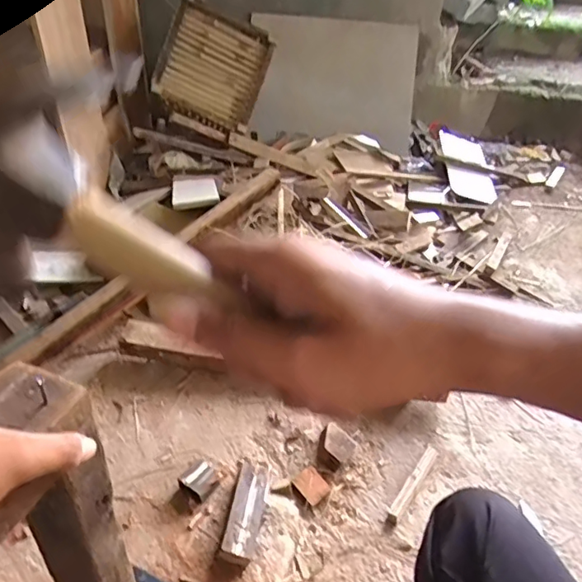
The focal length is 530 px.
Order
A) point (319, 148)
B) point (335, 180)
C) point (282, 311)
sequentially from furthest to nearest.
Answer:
point (319, 148) → point (335, 180) → point (282, 311)

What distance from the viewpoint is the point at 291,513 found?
87.2cm

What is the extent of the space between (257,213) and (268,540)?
80.4 cm

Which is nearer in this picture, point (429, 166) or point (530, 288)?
point (530, 288)

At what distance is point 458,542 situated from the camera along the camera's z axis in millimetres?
531

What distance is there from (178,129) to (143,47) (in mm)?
462

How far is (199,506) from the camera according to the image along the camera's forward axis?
2.793 ft

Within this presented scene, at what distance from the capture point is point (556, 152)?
202.3 cm

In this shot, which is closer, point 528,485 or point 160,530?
point 160,530

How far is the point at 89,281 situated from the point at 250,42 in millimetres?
959

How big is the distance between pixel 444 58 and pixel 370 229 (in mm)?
995

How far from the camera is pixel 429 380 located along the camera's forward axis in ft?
0.70

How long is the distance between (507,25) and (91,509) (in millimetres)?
2756

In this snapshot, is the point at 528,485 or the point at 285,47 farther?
the point at 285,47

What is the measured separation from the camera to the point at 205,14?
1681mm

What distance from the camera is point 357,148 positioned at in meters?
1.93

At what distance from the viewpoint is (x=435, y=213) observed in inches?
64.91

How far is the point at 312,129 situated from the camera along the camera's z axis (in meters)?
2.03

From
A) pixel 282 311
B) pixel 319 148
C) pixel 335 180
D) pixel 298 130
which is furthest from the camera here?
pixel 298 130

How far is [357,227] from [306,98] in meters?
0.76

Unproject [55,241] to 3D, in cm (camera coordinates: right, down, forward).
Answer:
(-59.5, -12.5, 135.6)

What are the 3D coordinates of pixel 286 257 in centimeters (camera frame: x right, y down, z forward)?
(-0.2, -1.3, 21.5)

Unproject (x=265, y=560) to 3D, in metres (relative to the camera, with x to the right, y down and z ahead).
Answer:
(-0.039, 0.416, 0.799)
